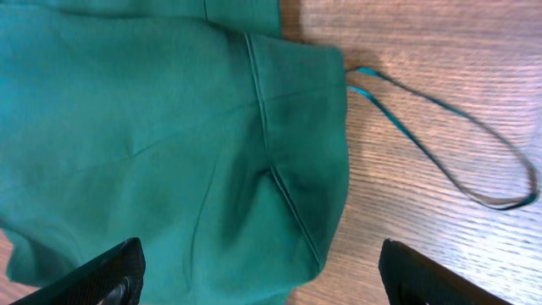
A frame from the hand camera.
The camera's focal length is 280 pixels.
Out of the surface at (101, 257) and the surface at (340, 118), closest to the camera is the surface at (101, 257).
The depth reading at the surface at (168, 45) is 16.6cm.
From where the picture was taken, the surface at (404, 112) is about 13.9cm away.
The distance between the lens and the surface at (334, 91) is 14.1cm.
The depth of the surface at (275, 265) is 14.3cm.
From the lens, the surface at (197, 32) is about 15.6cm away.
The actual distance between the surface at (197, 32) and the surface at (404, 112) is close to 12.1cm.
